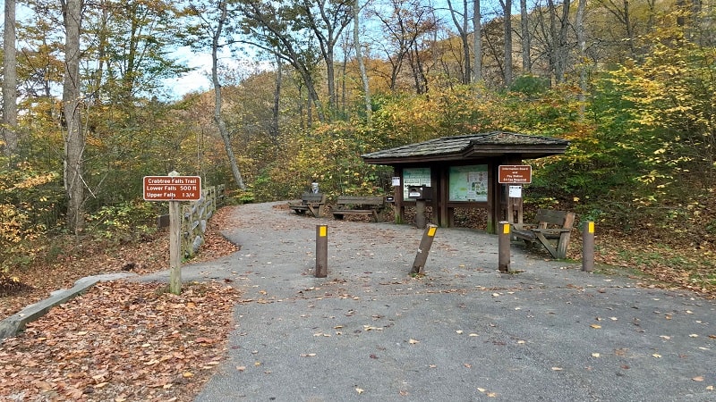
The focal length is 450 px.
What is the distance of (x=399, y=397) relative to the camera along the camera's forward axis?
3506 millimetres

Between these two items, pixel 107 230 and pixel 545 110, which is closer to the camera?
pixel 107 230

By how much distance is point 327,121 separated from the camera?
25.6 m

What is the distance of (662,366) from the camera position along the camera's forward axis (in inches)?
160

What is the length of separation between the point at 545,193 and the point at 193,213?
1207 centimetres

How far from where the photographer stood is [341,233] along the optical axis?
13.1m

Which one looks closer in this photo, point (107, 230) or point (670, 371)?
point (670, 371)

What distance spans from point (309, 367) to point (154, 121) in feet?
57.3

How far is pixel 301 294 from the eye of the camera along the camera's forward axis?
22.0ft

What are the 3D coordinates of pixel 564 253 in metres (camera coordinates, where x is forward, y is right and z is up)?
(9.12, 4.21, -1.07)

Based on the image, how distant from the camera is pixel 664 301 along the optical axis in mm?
6277

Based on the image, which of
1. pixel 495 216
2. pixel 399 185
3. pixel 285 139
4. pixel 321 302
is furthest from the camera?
pixel 285 139

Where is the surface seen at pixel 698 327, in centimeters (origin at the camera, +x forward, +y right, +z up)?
(517, 393, -146)

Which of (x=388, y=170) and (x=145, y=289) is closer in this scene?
(x=145, y=289)

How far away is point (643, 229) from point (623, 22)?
15903 millimetres

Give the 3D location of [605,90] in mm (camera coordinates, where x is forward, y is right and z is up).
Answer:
(15359, 8496, 3795)

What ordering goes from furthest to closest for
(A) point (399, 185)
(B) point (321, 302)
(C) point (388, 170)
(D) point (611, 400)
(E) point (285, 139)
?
(E) point (285, 139) → (C) point (388, 170) → (A) point (399, 185) → (B) point (321, 302) → (D) point (611, 400)

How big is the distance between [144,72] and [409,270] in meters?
17.4

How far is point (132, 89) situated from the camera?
57.6ft

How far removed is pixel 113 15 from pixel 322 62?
19524 millimetres

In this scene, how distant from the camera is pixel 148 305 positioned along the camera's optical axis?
20.0 ft

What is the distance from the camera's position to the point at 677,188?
40.3ft

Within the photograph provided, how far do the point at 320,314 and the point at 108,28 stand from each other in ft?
55.9
